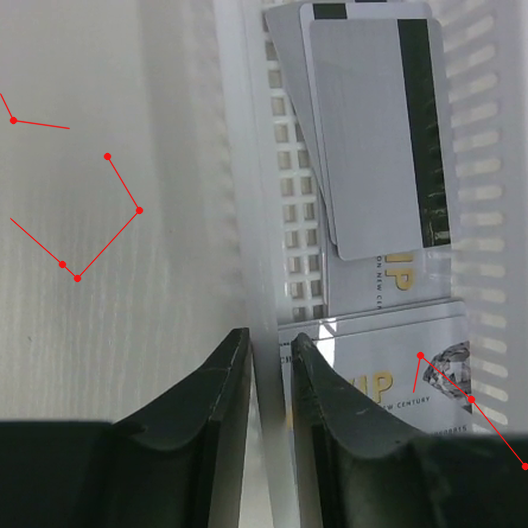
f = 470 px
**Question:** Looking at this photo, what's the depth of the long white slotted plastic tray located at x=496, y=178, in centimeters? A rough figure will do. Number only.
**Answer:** 19

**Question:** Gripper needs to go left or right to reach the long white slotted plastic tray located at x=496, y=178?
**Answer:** right

